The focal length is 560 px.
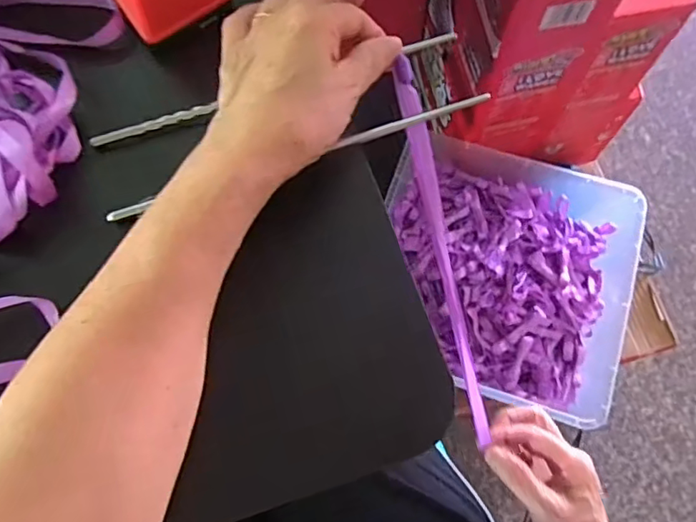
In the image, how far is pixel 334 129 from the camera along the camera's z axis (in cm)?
28.6

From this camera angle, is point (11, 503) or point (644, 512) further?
point (644, 512)

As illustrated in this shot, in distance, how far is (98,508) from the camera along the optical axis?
22.1 cm

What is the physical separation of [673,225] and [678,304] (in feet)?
0.524

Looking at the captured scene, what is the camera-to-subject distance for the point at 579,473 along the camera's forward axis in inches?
16.24

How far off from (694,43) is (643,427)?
0.870m

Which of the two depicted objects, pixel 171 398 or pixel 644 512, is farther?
pixel 644 512

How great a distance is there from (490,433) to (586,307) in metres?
0.334

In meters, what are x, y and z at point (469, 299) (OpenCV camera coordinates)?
(0.144, 0.045, 0.668)

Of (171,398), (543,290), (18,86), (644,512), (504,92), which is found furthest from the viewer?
(644,512)

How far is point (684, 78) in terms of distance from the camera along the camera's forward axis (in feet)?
4.074

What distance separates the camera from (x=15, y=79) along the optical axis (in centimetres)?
33.4

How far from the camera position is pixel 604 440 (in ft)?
3.257

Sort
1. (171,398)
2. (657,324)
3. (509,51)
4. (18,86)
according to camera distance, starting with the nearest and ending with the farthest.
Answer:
(171,398) → (18,86) → (509,51) → (657,324)

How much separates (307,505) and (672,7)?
1.978 feet

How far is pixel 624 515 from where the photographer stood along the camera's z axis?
949 mm

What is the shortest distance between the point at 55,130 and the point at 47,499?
207mm

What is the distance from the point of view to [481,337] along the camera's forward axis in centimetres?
66.0

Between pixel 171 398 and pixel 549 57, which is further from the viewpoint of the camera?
pixel 549 57

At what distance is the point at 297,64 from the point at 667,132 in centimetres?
117.4

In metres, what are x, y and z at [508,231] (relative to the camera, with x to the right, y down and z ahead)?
(0.201, -0.037, 0.702)

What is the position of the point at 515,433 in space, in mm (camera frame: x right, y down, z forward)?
(126, 130, 425)

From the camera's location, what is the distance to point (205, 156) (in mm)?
263
